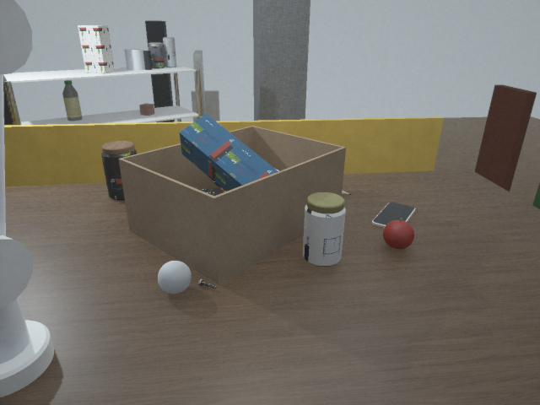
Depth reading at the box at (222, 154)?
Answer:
77.2cm
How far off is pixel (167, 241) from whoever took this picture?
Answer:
80.2cm
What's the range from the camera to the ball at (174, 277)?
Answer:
66.7cm
